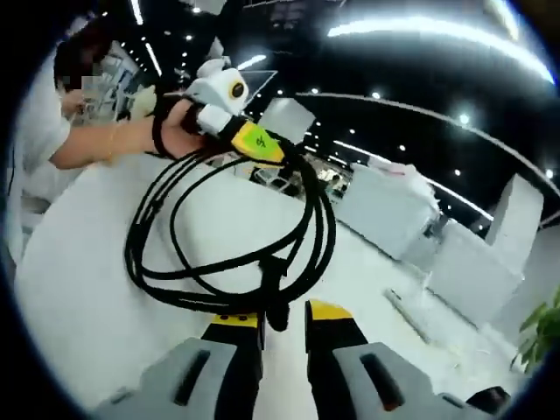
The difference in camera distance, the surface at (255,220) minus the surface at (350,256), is -77 mm.
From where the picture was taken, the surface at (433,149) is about 2928 mm away.
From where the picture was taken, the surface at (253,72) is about 665 mm away.
